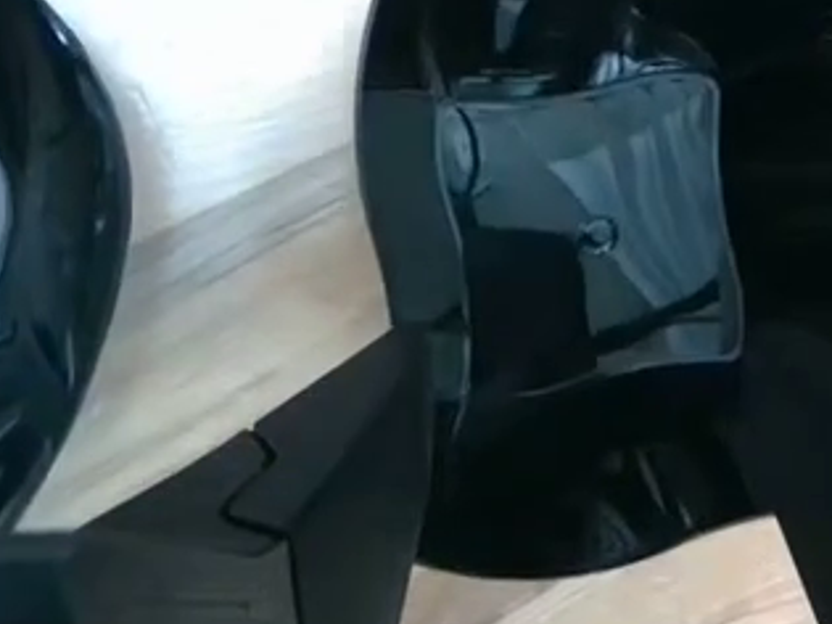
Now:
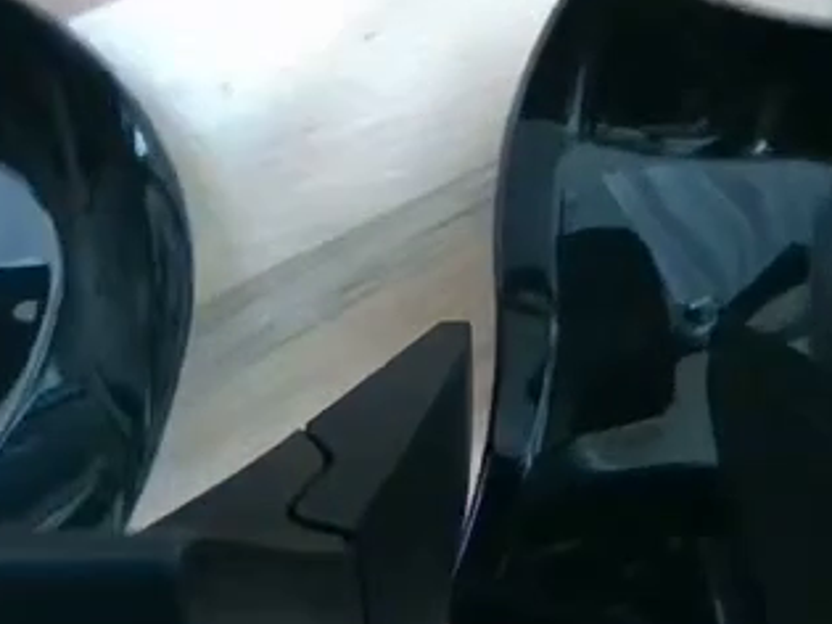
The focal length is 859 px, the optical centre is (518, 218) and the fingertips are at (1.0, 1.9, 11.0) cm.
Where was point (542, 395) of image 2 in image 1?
[463, 337]
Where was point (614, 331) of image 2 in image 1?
[520, 267]
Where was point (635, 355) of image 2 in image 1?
[546, 283]
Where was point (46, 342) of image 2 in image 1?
out of view
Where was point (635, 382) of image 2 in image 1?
[551, 307]
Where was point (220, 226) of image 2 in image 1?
[157, 169]
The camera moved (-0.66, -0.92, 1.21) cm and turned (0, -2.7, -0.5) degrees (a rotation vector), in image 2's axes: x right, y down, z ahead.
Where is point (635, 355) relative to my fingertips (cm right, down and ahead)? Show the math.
In image 1: (546, 283)
Lens distortion: small
Without the rotation = (546, 283) rotated by (0, 2.7, 0.5) degrees = (586, 284)
Parallax in y = 284 - 355 = -71 px
Pixels from centre = 284 - 218 = 66 px
Depth = (focal length × move down - pixels from centre × move ahead) / parallax = (859 × (-0.92) - 66 × 1.21) / (-71) = (-790.28 - 79.86) / (-71) = -870.14 / (-71) = 12.3 cm
Right of the camera = (x - centre x) × depth / focal length = (635 - 518) × 12.3 / 859 = 1.7 cm
Down from the camera = (y - centre y) × depth / focal length = (355 - 218) × 12.3 / 859 = 2.0 cm
Offset = (right, down, depth) - fingertips = (1.7, 2.0, 12.3) - (1.0, 1.9, 11.0) = (0.7, 0.1, 1.3) cm
If I closed now, would that point be between the fingertips? maybe
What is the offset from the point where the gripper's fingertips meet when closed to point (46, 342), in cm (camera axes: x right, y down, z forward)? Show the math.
In image 1: out of view, so can't triangulate
Depth by eye ≈ 11.4 cm
Right of the camera = (x - centre x) × depth / focal length = (46 - 518) × 11.4 / 859 = -6.3 cm
Down from the camera = (y - centre y) × depth / focal length = (342 - 218) × 11.4 / 859 = 1.6 cm
Offset = (right, down, depth) - fingertips = (-6.3, 1.6, 11.4) - (1.0, 1.9, 11.0) = (-7.3, -0.3, 0.4) cm
If I closed now, would that point be between the fingertips? no
